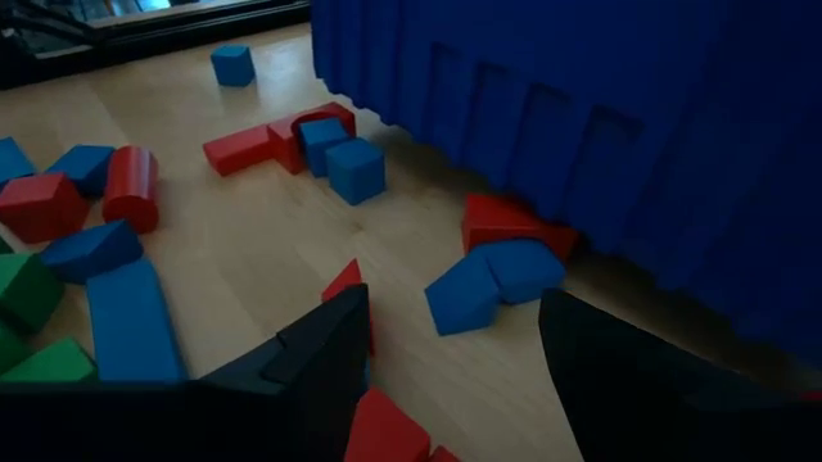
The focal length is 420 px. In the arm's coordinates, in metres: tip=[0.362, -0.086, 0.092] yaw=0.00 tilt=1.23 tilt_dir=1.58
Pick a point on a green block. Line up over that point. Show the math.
Green block: pixel (32, 289)
Spot straight below the gripper: (444, 454)
Offset right in the image ~ -0.200 m
Offset up in the image ~ 0.065 m
Image right, in the arm's axes = (cos(yaw), sin(yaw)) = (cos(0.00), sin(0.00)) = (1.000, 0.000)
Image up, in the arm's axes = (-sin(yaw), cos(yaw)) = (0.000, 1.000)
Move = offset right * image right + offset up * image up = -0.200 * (1.000, 0.000) + 0.065 * (0.000, 1.000) = (-0.200, 0.065) m
Target = tip + move = (0.362, -0.086) + (-0.200, 0.065) = (0.162, -0.021) m
Length of the move = sqrt((-0.200)**2 + 0.065**2) = 0.210 m
Lined up before the move (within 0.02 m)? 0.210 >= 0.02, so no
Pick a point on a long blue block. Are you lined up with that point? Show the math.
Long blue block: pixel (86, 254)
Spot straight below the gripper: (444, 454)
Offset right in the image ~ -0.184 m
Offset up in the image ~ 0.086 m
Image right, in the arm's axes = (cos(yaw), sin(yaw)) = (cos(0.00), sin(0.00)) = (1.000, 0.000)
Image up, in the arm's axes = (-sin(yaw), cos(yaw)) = (0.000, 1.000)
Move = offset right * image right + offset up * image up = -0.184 * (1.000, 0.000) + 0.086 * (0.000, 1.000) = (-0.184, 0.086) m
Target = tip + move = (0.362, -0.086) + (-0.184, 0.086) = (0.178, 0.000) m
Length of the move = sqrt((-0.184)**2 + 0.086**2) = 0.203 m
Lined up (within 0.02 m)? 0.203 >= 0.02, so no
